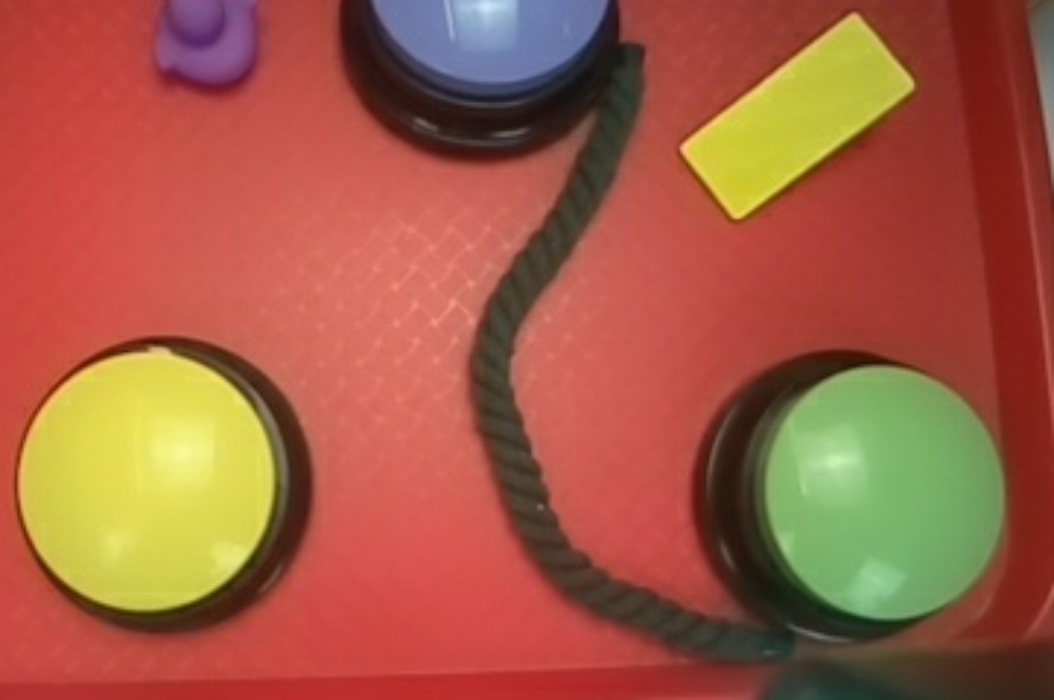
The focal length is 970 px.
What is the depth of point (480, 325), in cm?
30.1
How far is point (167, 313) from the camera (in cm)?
29.9
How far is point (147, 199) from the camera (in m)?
0.30
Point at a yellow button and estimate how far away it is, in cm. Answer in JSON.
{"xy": [153, 479], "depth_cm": 25.7}
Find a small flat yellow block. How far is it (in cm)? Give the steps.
Location: (795, 115)
Edge pixels: (708, 187), (888, 48)
Size in the image = √((888 − 708)² + (187 − 48)²) = 227 px
True size ≈ 6.8 cm
Depth = focal length × true size ÷ size in the image = 970 × 6.8 ÷ 227 = 29.1 cm
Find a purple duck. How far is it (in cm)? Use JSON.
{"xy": [208, 27], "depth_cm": 29.4}
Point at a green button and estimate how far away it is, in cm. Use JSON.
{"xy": [877, 491], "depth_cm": 25.7}
